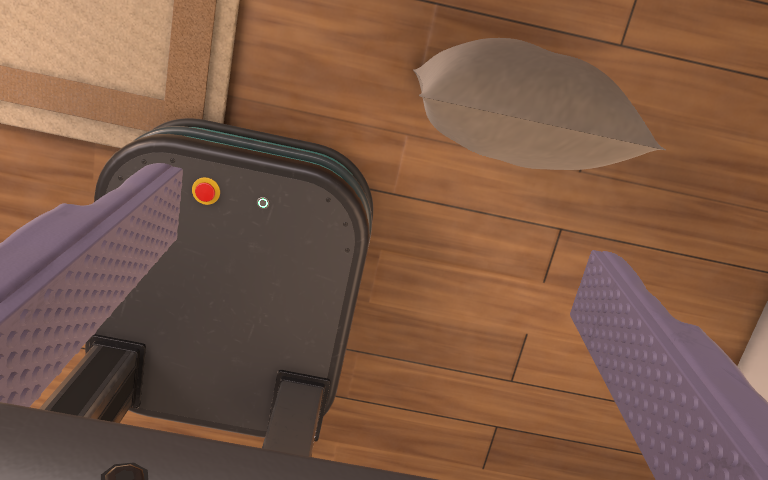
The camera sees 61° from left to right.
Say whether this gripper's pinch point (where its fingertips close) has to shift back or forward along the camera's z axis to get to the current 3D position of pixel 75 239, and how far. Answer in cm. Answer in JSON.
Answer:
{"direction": "back", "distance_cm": 6.9}

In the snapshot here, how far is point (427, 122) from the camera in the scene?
1.341m

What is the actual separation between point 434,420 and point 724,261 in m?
0.751

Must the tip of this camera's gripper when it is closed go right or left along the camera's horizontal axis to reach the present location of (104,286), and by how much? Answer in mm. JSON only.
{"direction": "left", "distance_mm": 65}

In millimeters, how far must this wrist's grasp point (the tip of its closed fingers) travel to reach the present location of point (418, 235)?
1220

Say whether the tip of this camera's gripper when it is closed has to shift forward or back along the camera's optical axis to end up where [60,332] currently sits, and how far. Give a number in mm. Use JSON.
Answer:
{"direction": "back", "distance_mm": 77}

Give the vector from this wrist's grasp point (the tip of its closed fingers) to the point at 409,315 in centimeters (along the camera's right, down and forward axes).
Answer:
(5.8, 17.1, 128.5)

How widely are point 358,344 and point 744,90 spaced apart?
97.1cm

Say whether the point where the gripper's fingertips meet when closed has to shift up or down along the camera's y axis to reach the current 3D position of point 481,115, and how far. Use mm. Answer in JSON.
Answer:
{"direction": "up", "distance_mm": 184}

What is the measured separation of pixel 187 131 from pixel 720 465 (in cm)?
114.9

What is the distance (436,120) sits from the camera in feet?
3.361

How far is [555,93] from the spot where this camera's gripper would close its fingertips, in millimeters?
838

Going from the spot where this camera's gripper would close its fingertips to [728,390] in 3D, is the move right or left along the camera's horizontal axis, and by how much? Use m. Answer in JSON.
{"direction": "right", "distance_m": 0.071}

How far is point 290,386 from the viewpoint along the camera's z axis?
1210 millimetres

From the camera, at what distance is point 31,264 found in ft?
0.413

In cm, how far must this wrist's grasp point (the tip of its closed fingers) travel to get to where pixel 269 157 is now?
93.2

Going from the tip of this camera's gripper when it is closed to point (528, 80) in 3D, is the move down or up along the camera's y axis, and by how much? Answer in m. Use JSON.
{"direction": "up", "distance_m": 0.240}

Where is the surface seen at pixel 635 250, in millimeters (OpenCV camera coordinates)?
(548, 23, 1431)

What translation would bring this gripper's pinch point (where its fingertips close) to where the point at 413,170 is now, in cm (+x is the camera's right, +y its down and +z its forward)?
(6.2, -14.7, 116.8)

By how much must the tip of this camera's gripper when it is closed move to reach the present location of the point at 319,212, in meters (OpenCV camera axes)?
(-0.111, -0.048, 0.918)
